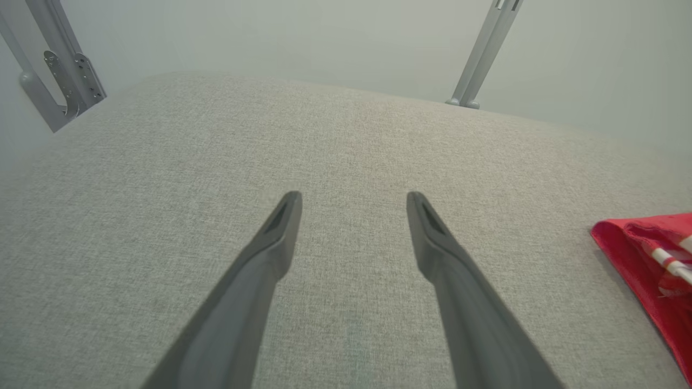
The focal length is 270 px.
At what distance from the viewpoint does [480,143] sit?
30.4 cm

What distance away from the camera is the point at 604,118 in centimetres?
79.1

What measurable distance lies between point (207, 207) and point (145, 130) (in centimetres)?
12.5

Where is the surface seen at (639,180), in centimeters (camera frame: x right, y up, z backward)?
(34.8, 1.0, -30.2)

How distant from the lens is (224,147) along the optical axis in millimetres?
238

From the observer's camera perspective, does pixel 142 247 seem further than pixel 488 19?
No

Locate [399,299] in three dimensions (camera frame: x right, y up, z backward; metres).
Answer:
(0.032, -0.069, -0.165)

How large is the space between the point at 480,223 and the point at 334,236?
0.119 m

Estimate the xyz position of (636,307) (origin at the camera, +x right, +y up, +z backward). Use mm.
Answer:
(211, -87, -183)

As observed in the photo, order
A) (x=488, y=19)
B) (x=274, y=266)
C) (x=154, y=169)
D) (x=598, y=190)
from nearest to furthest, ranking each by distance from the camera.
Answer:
1. (x=274, y=266)
2. (x=154, y=169)
3. (x=598, y=190)
4. (x=488, y=19)

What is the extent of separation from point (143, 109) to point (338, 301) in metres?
0.278

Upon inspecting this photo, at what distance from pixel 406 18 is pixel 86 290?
670 millimetres

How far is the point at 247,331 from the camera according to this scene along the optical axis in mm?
64

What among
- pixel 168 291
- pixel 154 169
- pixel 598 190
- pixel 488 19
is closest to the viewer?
pixel 168 291

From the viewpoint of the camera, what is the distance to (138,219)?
0.581 feet

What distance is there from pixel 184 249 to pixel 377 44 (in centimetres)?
61.0

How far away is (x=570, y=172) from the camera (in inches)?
11.38

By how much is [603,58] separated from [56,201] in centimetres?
102.4

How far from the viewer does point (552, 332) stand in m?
0.163

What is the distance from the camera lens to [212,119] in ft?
0.873

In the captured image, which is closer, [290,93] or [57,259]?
[57,259]

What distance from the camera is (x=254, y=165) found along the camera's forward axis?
0.744ft

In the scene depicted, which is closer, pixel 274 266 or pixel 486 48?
pixel 274 266
